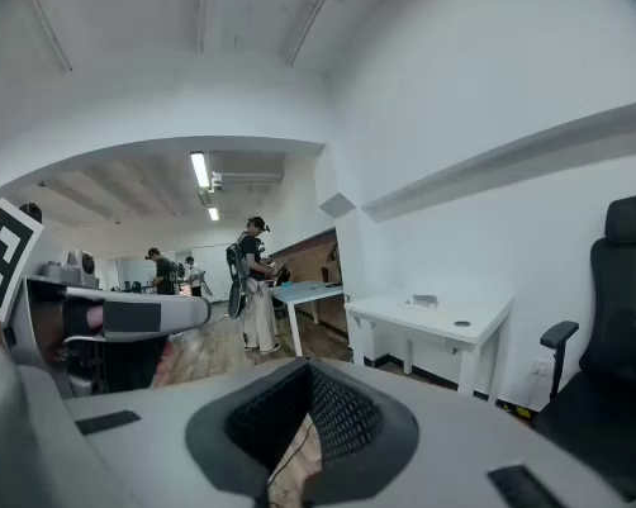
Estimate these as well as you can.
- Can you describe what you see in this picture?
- Beyond the grey and black gripper parts in the foreground is a white-walled room with pale tables, a black chair on the right, and several people standing in the area to the left, one of them wearing a backpack and a cap.
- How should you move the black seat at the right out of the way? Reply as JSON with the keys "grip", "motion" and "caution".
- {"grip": "hold the armrest or backrest firmly", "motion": "push slowly and steadily along the floor", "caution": "avoid tipping it or bumping the wall and nearby furniture"}
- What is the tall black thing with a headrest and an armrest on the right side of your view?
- An office chair
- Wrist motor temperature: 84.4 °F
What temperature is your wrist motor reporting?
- My wrist motor is reporting 84.4 °F.
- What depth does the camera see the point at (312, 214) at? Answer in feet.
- 9 feet
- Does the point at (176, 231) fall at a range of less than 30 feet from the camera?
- Yes
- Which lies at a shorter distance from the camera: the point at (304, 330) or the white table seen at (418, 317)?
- The white table seen at (418, 317)
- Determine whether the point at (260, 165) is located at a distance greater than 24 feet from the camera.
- No
